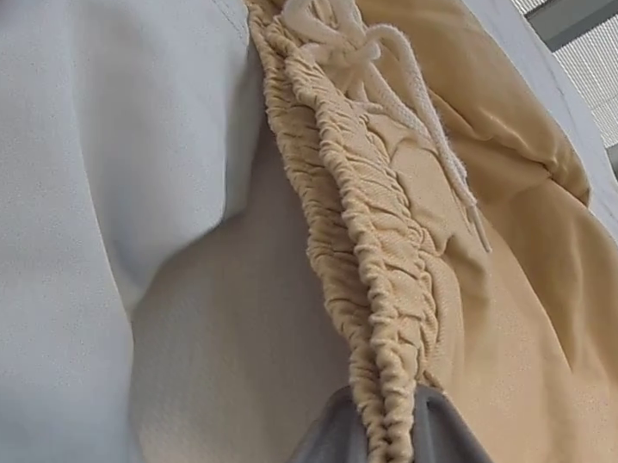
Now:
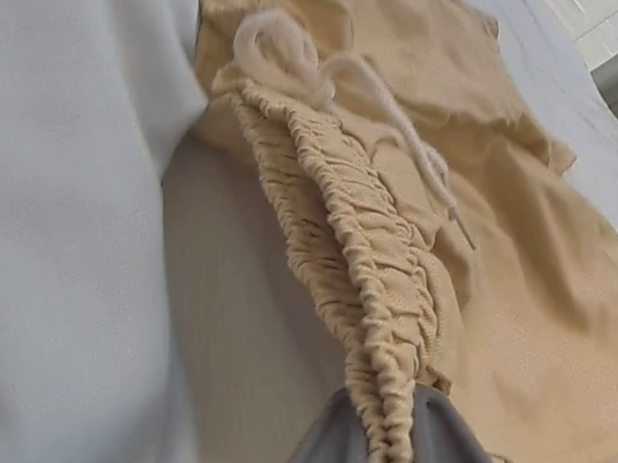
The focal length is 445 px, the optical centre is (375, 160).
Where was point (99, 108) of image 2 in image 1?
[52, 243]
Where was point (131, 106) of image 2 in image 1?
[102, 231]
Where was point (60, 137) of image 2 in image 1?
out of view
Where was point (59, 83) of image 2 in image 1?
out of view
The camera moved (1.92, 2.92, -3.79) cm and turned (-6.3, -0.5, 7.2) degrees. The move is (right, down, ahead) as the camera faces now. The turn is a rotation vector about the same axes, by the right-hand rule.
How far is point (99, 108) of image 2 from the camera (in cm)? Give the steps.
Same point in image 1: (52, 243)
Lens distortion: too large to triangulate
Depth ≈ 11.0 cm
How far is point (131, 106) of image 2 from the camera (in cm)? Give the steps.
Same point in image 1: (102, 231)
Lens distortion: too large to triangulate
Depth ≈ 12.4 cm
